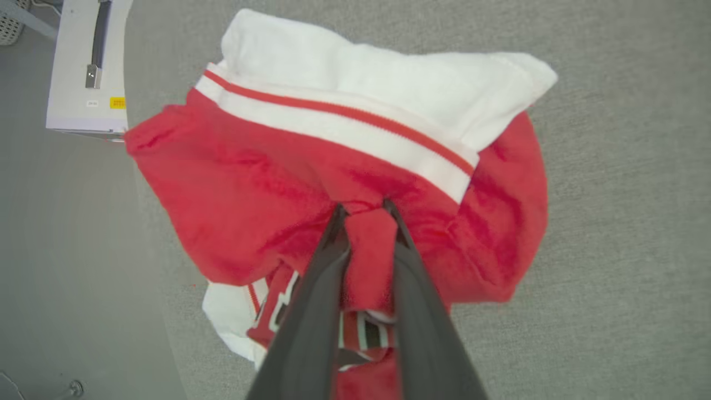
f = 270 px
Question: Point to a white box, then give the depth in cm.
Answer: (89, 66), 46 cm

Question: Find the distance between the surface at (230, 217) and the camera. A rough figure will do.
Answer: Depth: 13 cm.

